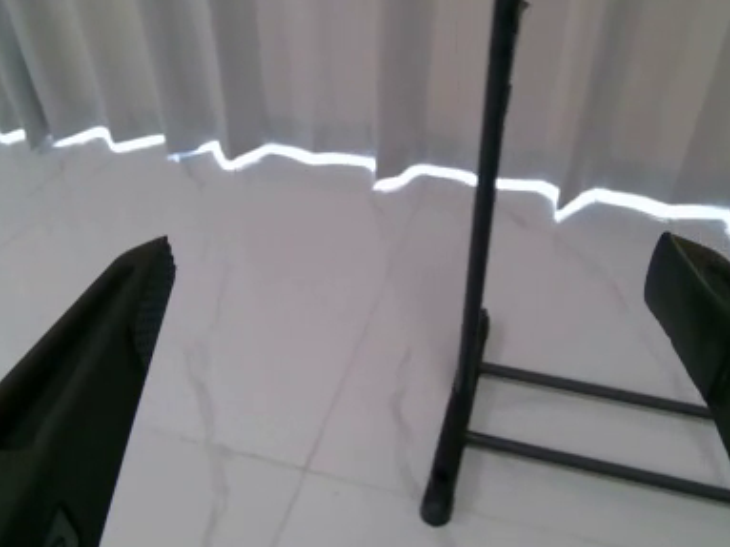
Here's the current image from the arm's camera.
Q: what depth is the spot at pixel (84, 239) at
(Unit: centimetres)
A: approximately 130.0 centimetres
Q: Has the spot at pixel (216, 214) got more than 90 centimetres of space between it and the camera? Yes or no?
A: yes
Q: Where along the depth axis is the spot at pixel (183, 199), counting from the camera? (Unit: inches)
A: approximately 55.6 inches
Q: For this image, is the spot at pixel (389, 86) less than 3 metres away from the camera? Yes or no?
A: yes
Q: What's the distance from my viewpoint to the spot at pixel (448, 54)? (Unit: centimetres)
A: approximately 131.5 centimetres
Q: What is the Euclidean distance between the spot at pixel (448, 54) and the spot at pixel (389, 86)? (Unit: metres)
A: approximately 0.141 metres
